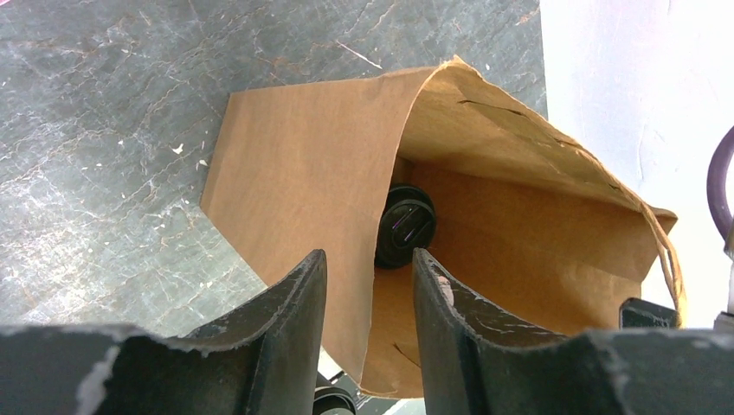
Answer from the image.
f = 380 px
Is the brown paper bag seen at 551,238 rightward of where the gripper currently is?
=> yep
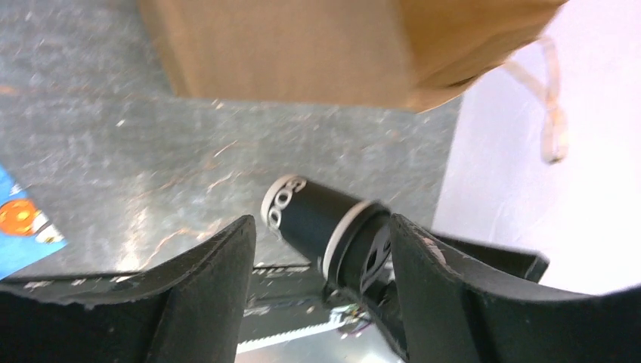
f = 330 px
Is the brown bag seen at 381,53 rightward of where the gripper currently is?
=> yep
